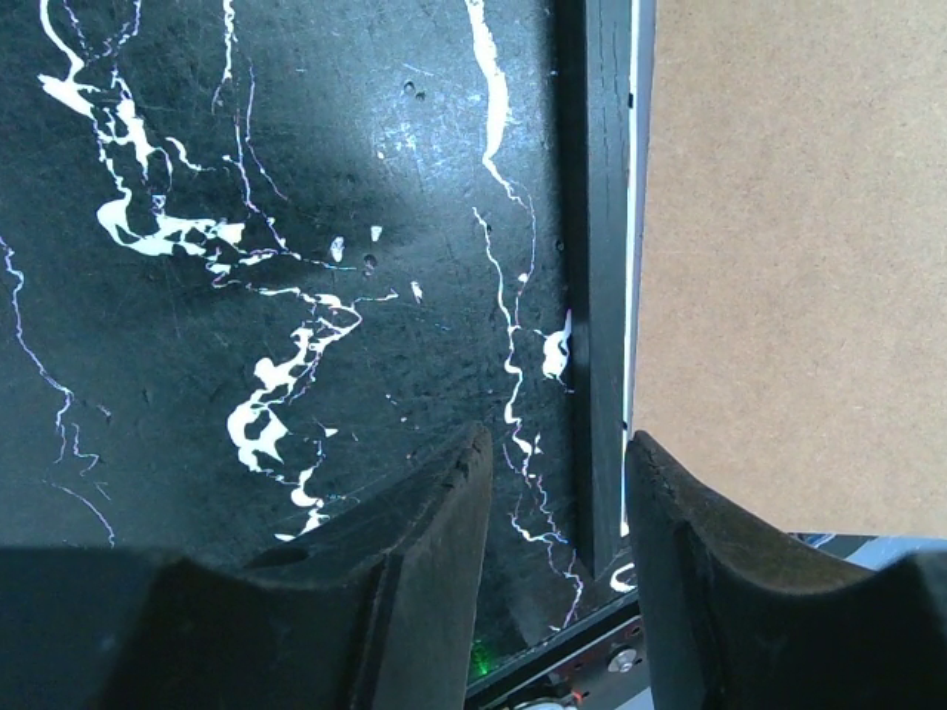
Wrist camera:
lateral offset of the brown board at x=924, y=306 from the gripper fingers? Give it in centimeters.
Right by 14.3 centimeters.
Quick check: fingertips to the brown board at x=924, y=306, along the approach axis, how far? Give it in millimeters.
~94 millimeters.
